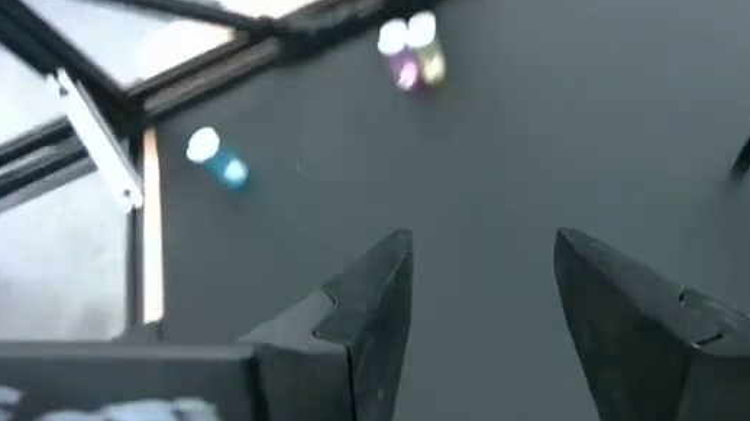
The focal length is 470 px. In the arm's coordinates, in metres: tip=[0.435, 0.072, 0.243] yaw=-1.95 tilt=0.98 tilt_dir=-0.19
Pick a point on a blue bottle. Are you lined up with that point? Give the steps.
Blue bottle: at (209, 154)
Going straight down, the gripper lands at: (553, 399)
Error right in the picture ≈ -0.278 m
Error up in the picture ≈ 0.201 m
Picture right, in the arm's axes = (cos(yaw), sin(yaw)) = (cos(-1.95), sin(-1.95)) = (-0.370, -0.929)
Picture up, in the arm's axes = (-sin(yaw), cos(yaw)) = (0.929, -0.370)
Move = error right · picture right + error up · picture up = -0.278 · (-0.370, -0.929) + 0.201 · (0.929, -0.370) = (0.290, 0.184) m
Target = tip + move = (0.435, 0.072) + (0.290, 0.184) = (0.725, 0.256) m
Length of the move = √(0.290² + 0.184²) = 0.343 m
Lined up (within 0.02 m)? 0.343 ≥ 0.02, so no
